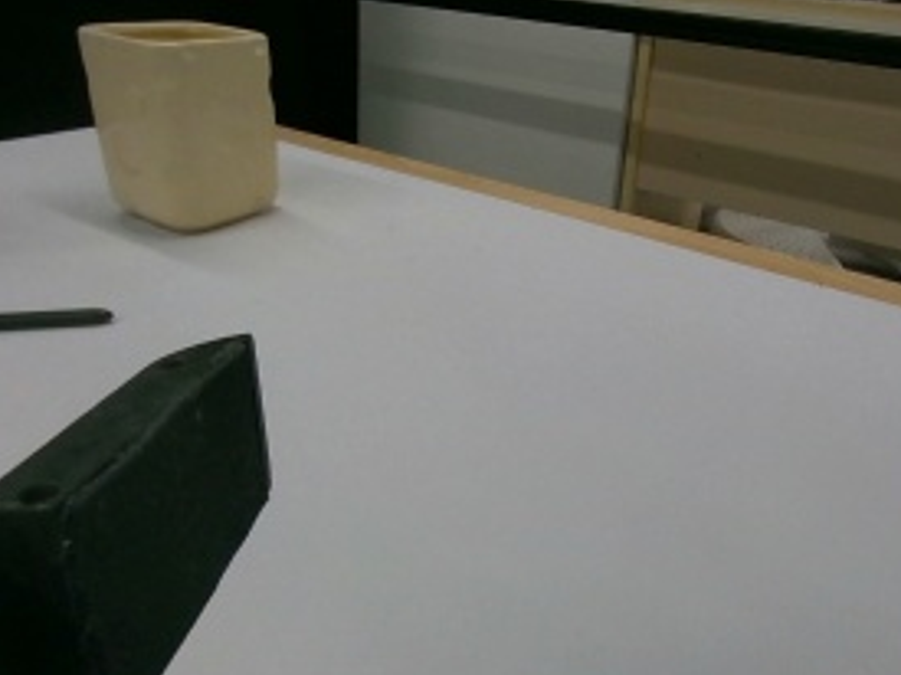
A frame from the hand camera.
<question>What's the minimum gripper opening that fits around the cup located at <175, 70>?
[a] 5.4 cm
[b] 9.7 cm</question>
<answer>[b]</answer>
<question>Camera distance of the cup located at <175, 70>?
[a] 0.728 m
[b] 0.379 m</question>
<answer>[b]</answer>
